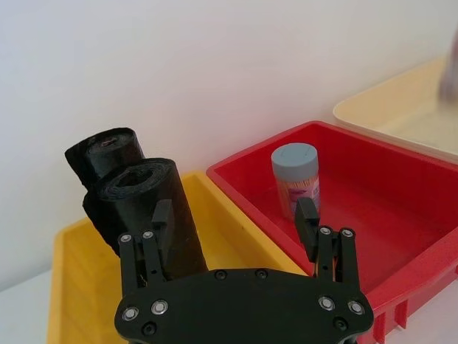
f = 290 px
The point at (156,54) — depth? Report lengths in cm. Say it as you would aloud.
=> Thirty-five centimetres
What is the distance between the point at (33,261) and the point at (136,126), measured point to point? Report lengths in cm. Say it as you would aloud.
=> Twenty-three centimetres
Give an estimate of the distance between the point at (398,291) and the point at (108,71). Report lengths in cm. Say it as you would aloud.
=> Thirty-four centimetres
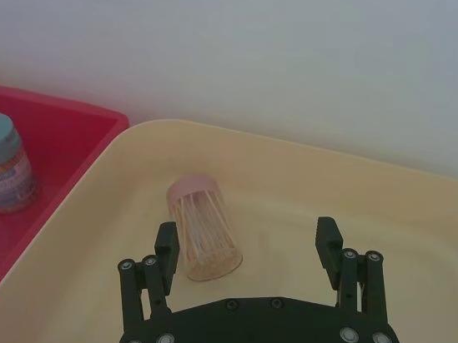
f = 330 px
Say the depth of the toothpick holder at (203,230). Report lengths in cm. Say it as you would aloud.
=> Twenty-six centimetres
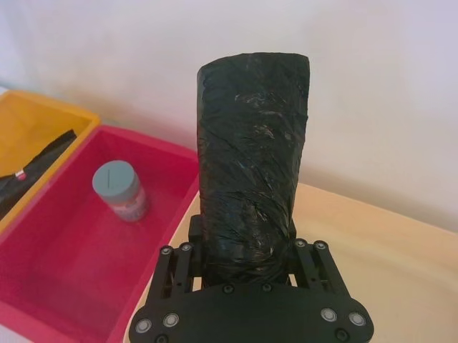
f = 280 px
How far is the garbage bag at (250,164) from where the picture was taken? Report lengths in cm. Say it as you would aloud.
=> Twelve centimetres
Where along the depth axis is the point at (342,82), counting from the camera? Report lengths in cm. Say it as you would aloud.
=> Twenty-five centimetres
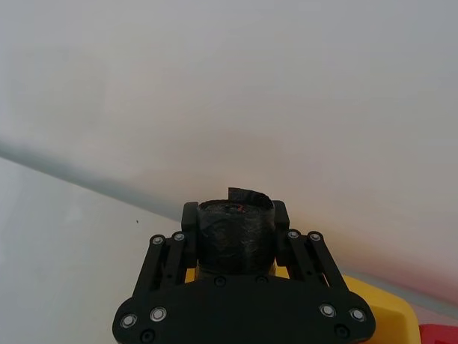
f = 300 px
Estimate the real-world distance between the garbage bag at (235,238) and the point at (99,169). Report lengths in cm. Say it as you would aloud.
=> Sixteen centimetres
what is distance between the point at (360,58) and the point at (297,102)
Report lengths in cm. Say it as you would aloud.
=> Four centimetres
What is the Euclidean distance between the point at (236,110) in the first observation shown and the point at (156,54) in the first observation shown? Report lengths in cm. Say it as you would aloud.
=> Thirteen centimetres
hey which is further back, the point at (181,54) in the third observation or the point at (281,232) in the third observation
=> The point at (181,54) in the third observation
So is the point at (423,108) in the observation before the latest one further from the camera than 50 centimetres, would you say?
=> Nope
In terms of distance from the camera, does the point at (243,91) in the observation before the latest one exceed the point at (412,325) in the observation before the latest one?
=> Nope
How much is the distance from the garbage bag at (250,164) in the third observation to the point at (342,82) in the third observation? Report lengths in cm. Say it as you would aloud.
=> Seventeen centimetres
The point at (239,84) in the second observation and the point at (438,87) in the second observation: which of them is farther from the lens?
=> The point at (239,84) in the second observation
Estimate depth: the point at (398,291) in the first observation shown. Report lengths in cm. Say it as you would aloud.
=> Eighteen centimetres
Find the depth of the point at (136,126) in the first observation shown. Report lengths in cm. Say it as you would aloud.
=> Thirty-six centimetres
